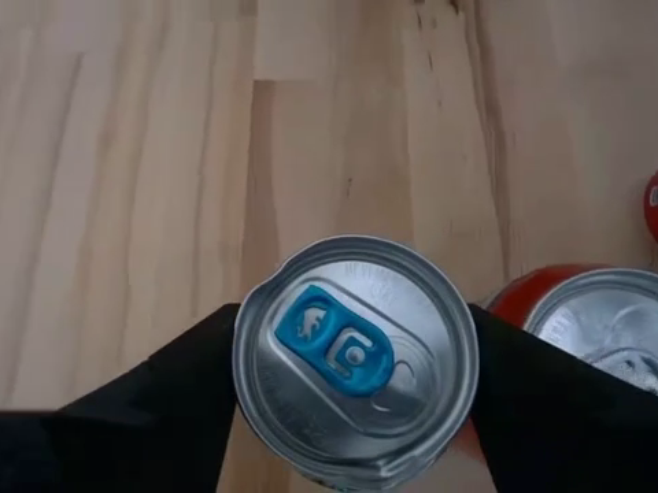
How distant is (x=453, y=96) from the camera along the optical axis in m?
0.258

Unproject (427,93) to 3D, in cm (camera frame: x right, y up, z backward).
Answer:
(5.6, 8.8, -25.8)

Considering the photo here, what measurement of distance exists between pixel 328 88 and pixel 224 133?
0.066 meters

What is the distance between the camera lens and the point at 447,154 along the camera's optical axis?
0.248 meters

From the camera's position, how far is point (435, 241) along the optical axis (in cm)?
23.3

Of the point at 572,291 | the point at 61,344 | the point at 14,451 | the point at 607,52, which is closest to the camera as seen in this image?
the point at 14,451

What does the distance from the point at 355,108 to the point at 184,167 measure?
0.336ft

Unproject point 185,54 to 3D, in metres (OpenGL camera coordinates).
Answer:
(-0.087, 0.117, -0.266)

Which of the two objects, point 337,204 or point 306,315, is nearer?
point 306,315

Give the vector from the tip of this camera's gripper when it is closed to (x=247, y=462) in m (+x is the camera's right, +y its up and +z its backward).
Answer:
(-0.042, -0.079, -0.091)

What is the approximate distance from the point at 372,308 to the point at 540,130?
20.9 centimetres

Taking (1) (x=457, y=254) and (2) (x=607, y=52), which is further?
(2) (x=607, y=52)

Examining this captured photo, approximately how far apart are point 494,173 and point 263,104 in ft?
0.441

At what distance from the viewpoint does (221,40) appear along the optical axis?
26.9 cm

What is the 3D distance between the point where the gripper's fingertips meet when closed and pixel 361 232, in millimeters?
127

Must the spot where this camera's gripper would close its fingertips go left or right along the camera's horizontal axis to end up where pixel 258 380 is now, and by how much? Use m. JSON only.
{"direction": "left", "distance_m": 0.018}

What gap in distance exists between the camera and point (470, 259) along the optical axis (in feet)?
0.757

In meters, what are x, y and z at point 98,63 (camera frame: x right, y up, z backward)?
(-0.141, 0.112, -0.264)

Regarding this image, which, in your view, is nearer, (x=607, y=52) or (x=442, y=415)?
(x=442, y=415)

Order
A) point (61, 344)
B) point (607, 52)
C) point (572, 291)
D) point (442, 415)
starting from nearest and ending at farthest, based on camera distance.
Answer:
point (442, 415), point (572, 291), point (61, 344), point (607, 52)

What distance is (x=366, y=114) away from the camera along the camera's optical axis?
0.254m

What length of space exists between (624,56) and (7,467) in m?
0.330

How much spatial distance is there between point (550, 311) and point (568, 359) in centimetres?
3.0

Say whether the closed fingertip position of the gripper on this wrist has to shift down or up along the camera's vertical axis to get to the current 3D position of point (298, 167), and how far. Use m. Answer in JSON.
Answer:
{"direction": "up", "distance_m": 0.063}

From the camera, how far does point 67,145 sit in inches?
9.74

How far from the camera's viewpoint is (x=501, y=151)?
9.77 inches

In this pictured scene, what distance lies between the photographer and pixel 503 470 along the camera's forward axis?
3.20 inches
